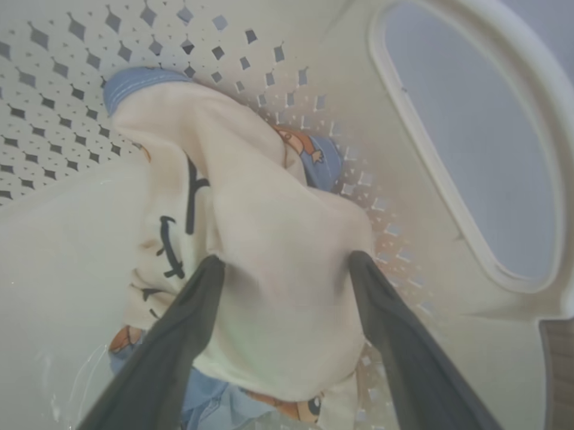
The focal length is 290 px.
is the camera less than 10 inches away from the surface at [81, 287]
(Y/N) Y
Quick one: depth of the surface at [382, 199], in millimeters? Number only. 120
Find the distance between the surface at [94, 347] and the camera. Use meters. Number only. 0.162
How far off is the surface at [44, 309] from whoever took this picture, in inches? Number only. 6.2
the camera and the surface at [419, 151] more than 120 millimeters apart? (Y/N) N
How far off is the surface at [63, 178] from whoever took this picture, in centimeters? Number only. 13.3
